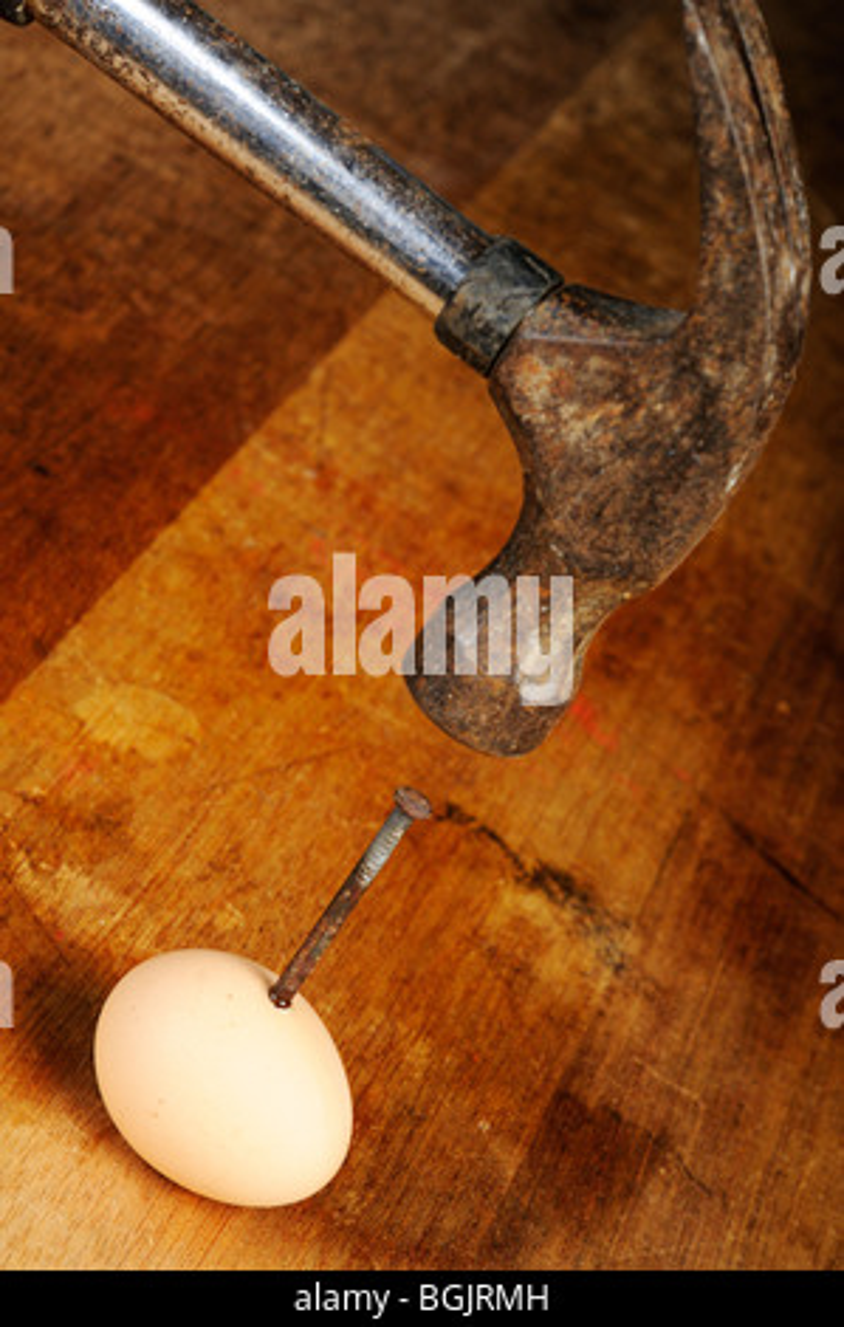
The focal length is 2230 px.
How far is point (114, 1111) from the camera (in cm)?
42.6
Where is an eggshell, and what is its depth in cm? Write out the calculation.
Position in the image: (224, 1079)
Endpoints: (119, 983), (328, 1181)
Apparent size = √((328 - 119)² + (1181 - 983)²) = 288 px
True size ≈ 5.5 cm
Depth = focal length · true size / apparent size = 2230 · 5.5 / 288 = 42.6 cm
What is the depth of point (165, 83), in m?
0.410
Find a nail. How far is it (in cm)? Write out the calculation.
Position in the image: (351, 893)
Endpoints: (275, 1003), (419, 794)
Apparent size = √((419 - 275)² + (1003 - 794)²) = 254 px
True size ≈ 4.9 cm
Depth = focal length · true size / apparent size = 2230 · 4.9 / 254 = 43.0 cm
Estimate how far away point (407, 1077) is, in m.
0.469
